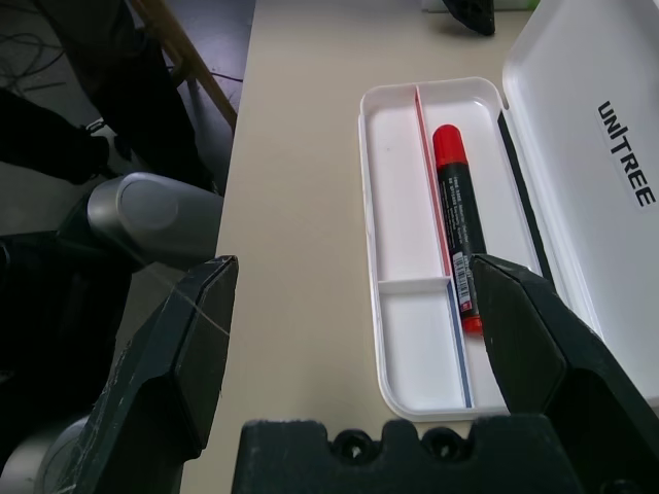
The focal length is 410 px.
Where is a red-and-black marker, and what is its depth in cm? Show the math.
Position in the image: (463, 228)
Edge pixels: (446, 232), (479, 226)
Size in the image = √((479 − 446)² + (232 − 226)²) = 34 px
Real size ≈ 1.7 cm
Depth = focal length × real size ÷ size in the image = 410 × 1.7 ÷ 34 = 20.5 cm
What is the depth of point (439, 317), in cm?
19.7
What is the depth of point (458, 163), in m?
0.221
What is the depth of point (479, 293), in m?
0.114
